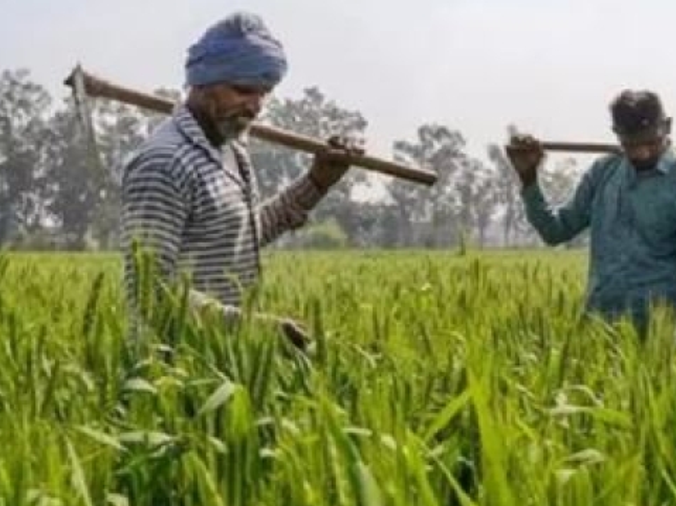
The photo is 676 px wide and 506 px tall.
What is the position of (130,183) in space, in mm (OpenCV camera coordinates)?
(-417, -139, 3066)

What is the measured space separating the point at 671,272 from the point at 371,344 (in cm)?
144

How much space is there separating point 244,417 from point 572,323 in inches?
53.4

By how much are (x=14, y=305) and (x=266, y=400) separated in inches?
67.3

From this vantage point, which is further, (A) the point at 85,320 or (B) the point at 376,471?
(A) the point at 85,320

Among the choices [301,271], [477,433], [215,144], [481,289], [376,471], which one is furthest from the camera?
[301,271]

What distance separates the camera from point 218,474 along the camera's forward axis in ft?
5.91

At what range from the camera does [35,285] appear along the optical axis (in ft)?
18.9

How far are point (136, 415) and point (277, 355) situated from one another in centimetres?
45

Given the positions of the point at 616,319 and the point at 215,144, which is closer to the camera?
the point at 215,144

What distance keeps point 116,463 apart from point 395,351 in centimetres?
72

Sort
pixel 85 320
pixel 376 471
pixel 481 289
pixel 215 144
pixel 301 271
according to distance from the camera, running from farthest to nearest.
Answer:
pixel 301 271, pixel 481 289, pixel 215 144, pixel 85 320, pixel 376 471

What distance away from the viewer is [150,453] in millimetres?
1873

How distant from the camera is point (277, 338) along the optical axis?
2347 millimetres

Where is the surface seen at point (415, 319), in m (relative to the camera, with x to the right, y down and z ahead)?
(0.19, 0.16, 3.75)

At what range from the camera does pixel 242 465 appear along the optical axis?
181 centimetres

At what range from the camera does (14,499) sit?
1295 mm

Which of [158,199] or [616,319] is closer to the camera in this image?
[158,199]

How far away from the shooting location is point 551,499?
4.51 feet

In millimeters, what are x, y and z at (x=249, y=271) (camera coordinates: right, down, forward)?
(-191, 39, 3269)

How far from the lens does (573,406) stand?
7.09 feet

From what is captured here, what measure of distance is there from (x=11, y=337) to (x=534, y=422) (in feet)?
3.29

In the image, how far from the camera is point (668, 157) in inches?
165
